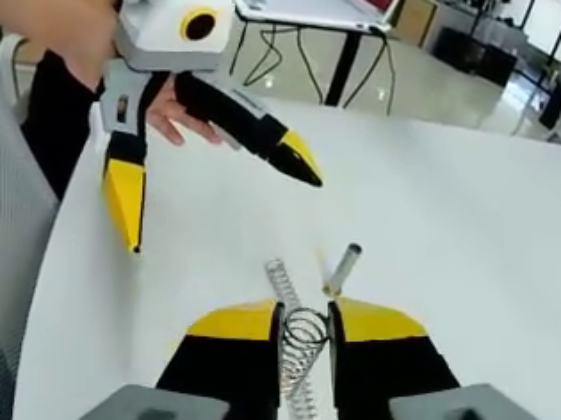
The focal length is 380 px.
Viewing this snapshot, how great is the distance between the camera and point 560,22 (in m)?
3.789

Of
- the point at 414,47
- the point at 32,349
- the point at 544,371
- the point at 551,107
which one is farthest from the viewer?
the point at 414,47

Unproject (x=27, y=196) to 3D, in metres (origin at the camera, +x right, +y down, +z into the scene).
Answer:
(-0.224, -0.003, 0.281)

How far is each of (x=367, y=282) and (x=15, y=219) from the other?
0.329 meters

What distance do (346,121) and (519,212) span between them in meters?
0.354

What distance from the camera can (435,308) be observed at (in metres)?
0.355

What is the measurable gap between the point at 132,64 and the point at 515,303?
1.522ft

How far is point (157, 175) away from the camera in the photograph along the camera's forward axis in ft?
1.334

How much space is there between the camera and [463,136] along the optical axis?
0.785 metres

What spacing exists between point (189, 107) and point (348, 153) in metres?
0.324

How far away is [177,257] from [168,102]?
5.33 inches

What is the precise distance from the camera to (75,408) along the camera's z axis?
0.197 meters

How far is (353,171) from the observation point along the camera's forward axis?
0.527 m

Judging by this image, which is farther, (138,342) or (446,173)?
(446,173)

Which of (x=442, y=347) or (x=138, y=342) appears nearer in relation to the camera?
(x=138, y=342)

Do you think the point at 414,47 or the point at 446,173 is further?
the point at 414,47

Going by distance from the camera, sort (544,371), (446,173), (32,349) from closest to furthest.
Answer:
(32,349) < (544,371) < (446,173)

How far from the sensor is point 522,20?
4284 mm

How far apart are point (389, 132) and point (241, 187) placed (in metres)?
0.364

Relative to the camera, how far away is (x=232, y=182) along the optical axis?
43.4 cm

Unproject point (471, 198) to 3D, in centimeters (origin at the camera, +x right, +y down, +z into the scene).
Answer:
(30.8, -1.1, 55.9)

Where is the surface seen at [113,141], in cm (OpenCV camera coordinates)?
(-9.7, -3.7, 20.1)

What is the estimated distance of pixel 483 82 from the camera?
4180 mm
